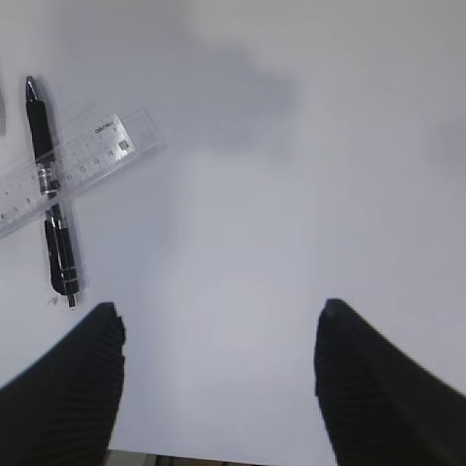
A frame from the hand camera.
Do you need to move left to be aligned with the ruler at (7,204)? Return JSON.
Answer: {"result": true}
